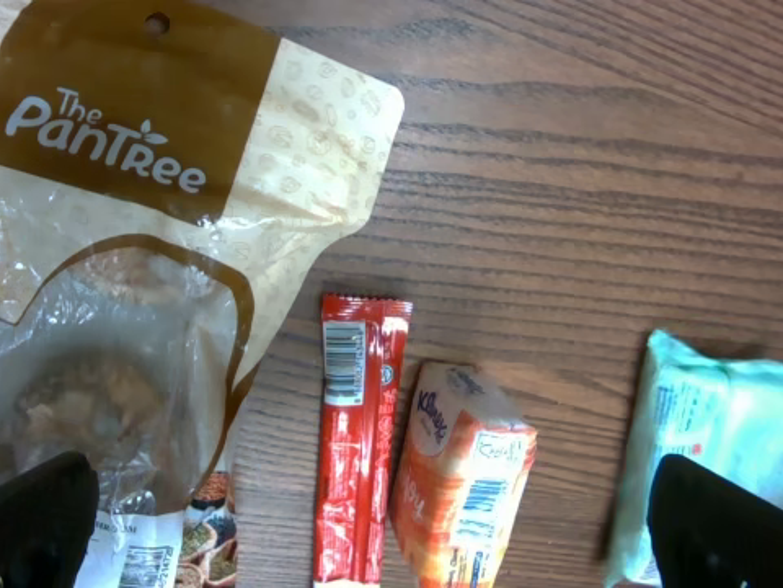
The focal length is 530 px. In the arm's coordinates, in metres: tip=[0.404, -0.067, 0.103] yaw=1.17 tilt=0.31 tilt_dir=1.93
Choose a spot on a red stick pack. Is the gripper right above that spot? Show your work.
Red stick pack: pixel (362, 324)
Going straight down, the gripper lands at: (297, 315)
Gap right in the picture ≈ 0.023 m
Gap up in the picture ≈ -0.001 m
Picture right, in the arm's axes = (cos(yaw), sin(yaw)) = (cos(1.17), sin(1.17)) = (0.390, 0.921)
Picture up, in the arm's axes = (-sin(yaw), cos(yaw)) = (-0.921, 0.390)
Move = gap right × picture right + gap up × picture up = 0.023 × (0.390, 0.921) + (-0.001) × (-0.921, 0.390) = (0.010, 0.021) m
New position = tip + move = (0.404, -0.067) + (0.010, 0.021) = (0.414, -0.046) m
Length of the move = √(0.010² + 0.021²) = 0.023 m
Lined up (within 0.02 m)? 0.023 ≥ 0.02, so no
